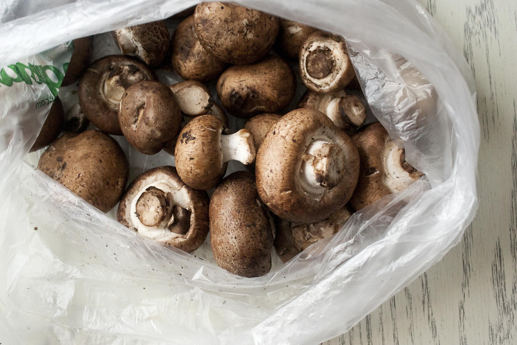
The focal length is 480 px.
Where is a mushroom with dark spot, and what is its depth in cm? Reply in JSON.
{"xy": [165, 209], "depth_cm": 24.7}
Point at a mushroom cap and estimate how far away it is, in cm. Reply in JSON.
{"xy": [291, 163], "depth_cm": 21.1}
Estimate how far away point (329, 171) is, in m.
0.213
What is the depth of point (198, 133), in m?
0.222
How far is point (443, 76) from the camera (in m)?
0.220
